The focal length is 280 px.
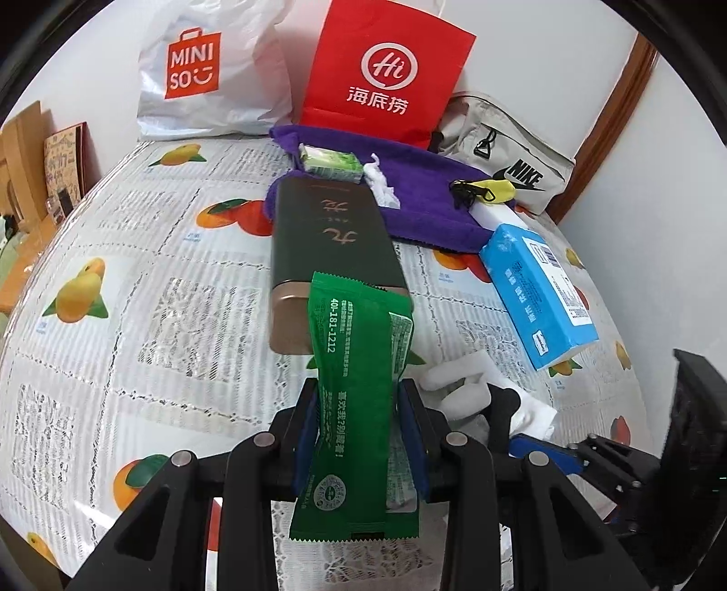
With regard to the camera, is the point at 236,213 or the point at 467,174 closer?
the point at 236,213

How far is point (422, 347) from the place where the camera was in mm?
217

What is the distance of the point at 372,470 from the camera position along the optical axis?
0.099 metres

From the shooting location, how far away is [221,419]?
0.464 ft

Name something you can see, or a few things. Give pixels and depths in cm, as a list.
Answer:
- tissue pack (536, 291): 23.4 cm
- table (150, 291): 16.8 cm
- green packet (359, 396): 11.1 cm
- towel (427, 199): 35.4 cm
- tin (331, 244): 16.0 cm

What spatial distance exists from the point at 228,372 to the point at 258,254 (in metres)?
0.105

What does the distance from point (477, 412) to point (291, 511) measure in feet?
0.441

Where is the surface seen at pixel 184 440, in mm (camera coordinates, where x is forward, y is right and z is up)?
(126, -101, -71)

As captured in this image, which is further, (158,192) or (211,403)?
(158,192)

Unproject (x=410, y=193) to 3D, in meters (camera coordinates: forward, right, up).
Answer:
(0.348, 0.070, 0.165)

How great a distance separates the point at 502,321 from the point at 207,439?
11.09 inches

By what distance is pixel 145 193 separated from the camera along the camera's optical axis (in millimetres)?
223

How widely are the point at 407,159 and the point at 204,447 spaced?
1.488 feet

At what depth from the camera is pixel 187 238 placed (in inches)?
8.15

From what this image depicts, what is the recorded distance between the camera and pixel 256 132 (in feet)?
1.103

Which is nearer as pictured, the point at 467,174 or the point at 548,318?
the point at 548,318

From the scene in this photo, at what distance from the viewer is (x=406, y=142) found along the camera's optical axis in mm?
410

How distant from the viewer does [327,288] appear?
4.55 inches
